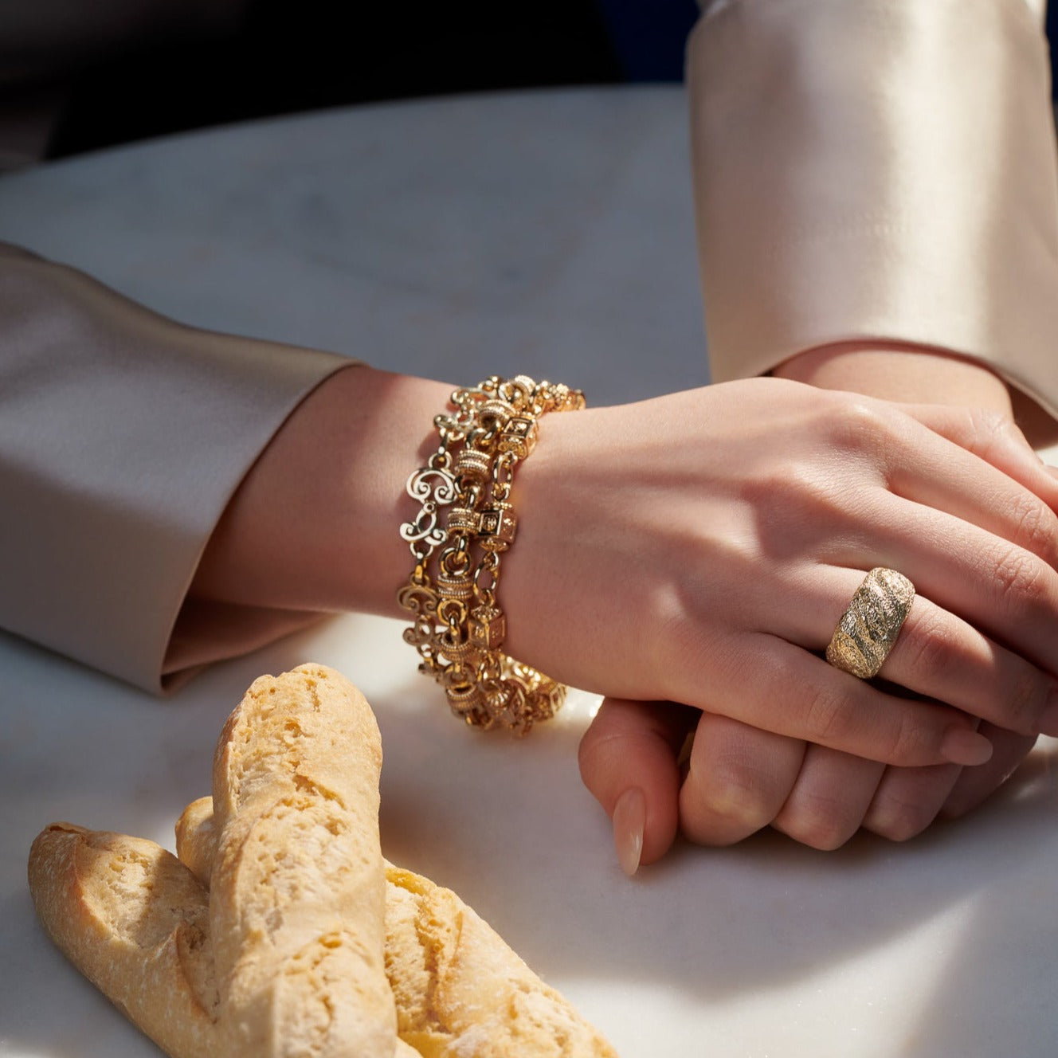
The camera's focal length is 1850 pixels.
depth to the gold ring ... 349 mm
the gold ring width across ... 11 mm
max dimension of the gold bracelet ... 73 mm
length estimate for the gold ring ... 21 mm
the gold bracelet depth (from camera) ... 387 mm
